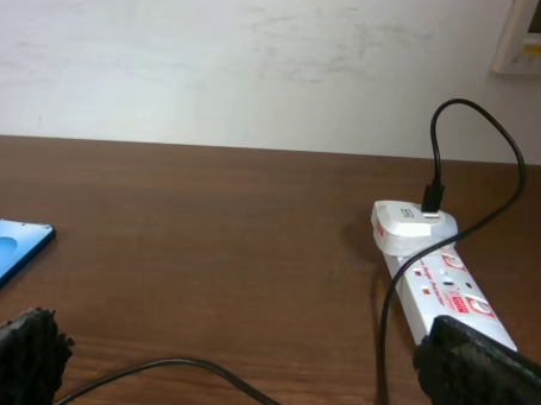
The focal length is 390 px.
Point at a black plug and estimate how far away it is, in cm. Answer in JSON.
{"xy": [434, 190], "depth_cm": 35.4}
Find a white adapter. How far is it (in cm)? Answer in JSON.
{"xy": [436, 288], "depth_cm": 31.9}
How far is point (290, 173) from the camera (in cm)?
55.6
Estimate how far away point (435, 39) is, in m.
0.54
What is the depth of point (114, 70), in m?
0.58
